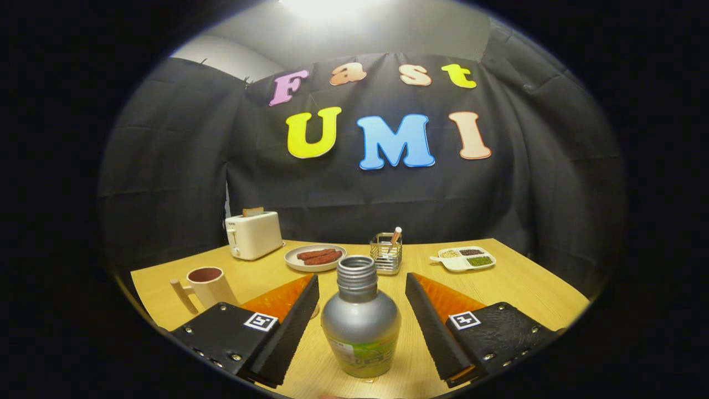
- depth order the white toaster at (253, 234) vs the silver bottle at (360, 321) - farther: white toaster
- depth to pixel (342, 272) (inches): 4.5
- pixel (473, 313) depth from viewpoint (inches): 2.5
- distance camera to pixel (265, 130) (inches): 36.7
- camera range gap pixel (228, 105) over pixel (261, 247) (inches): 13.7
- distant one of pixel (266, 242), pixel (342, 88): pixel (342, 88)
